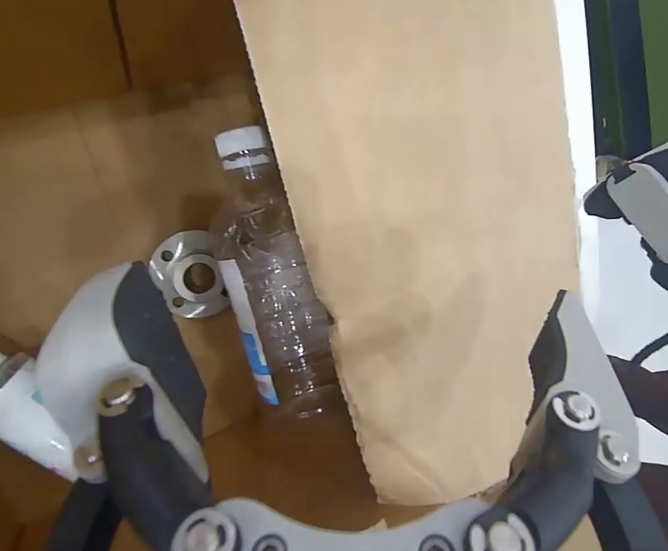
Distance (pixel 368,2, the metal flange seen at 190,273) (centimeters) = 17
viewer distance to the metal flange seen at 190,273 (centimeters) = 24
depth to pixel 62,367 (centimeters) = 9
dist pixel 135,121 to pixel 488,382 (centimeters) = 24
